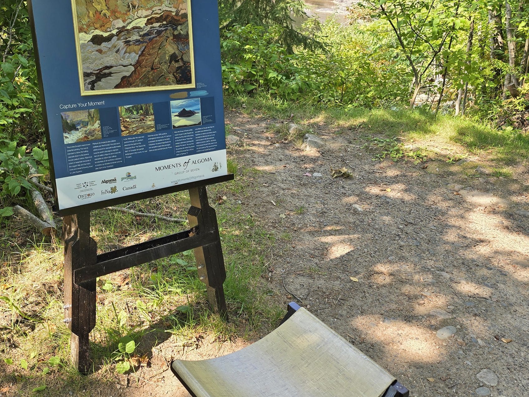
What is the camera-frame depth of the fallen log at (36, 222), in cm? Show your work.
Opposite edges: (13, 207), (51, 233)
True size across the view ≈ 35.1 cm
Apparent size = √((51 − 13)² + (233 − 207)²) = 46 px
Focal length ≈ 480 px
Depth = focal length × true size ÷ apparent size = 480 × 35.1 ÷ 46 = 366.3 cm
